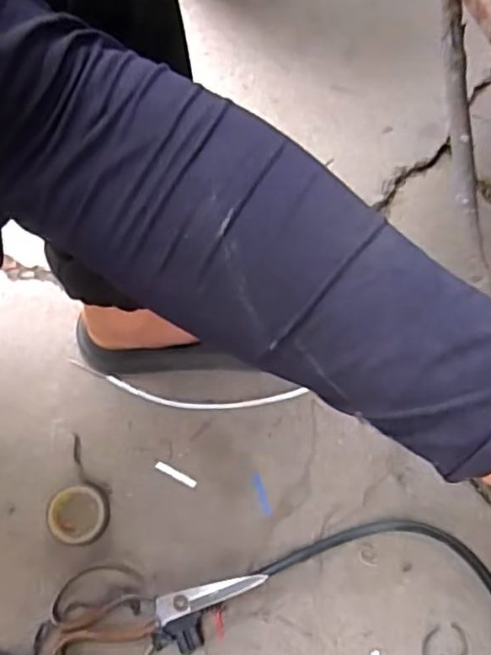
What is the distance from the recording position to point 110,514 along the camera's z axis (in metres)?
0.600

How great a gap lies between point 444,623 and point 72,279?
1.477 feet

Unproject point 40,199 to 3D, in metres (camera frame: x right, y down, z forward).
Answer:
(-0.075, -0.046, 0.231)

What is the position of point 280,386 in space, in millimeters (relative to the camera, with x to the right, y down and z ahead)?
(36, 62, 635)

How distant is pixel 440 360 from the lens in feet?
0.651

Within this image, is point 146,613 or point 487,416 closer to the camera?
point 487,416

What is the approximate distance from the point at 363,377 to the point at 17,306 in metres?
0.557

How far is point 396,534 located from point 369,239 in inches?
17.45

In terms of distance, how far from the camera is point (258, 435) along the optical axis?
62.2 cm

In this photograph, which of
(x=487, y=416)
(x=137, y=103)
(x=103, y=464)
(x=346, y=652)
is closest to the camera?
(x=487, y=416)

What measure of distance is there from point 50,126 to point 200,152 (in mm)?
53

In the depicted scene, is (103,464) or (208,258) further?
(103,464)

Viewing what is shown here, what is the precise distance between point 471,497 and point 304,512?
0.163 metres

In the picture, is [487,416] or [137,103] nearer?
[487,416]

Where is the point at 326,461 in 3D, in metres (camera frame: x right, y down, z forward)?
(0.082, 0.136, 0.610)

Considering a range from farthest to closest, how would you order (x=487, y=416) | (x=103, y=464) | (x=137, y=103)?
(x=103, y=464), (x=137, y=103), (x=487, y=416)

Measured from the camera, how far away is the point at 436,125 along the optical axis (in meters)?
0.769

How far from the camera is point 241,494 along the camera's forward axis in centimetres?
60.1

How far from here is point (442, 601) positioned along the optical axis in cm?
55.3

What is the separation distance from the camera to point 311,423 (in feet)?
2.051

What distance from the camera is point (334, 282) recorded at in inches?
8.26

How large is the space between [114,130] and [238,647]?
19.40 inches

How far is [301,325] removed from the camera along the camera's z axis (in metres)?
0.214
